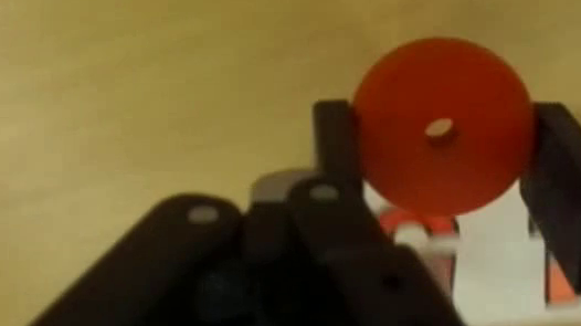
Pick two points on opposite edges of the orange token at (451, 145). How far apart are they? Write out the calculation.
Physical size ~ 3.7 cm
Endpoints: (411, 42), (476, 210)
Apparent size = sqrt((476 - 411)**2 + (210 - 42)**2) = 180 px
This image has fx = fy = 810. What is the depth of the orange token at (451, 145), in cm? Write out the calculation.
Distance = focal length * physical size / apparent size = 810 * 3.7 / 180 = 16.6 cm
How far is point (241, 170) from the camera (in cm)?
21.8
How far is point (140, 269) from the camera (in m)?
0.11
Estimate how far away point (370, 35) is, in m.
0.20
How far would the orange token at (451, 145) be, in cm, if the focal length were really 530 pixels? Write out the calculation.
Distance = focal length * physical size / apparent size = 530 * 3.7 / 180 = 10.9 cm
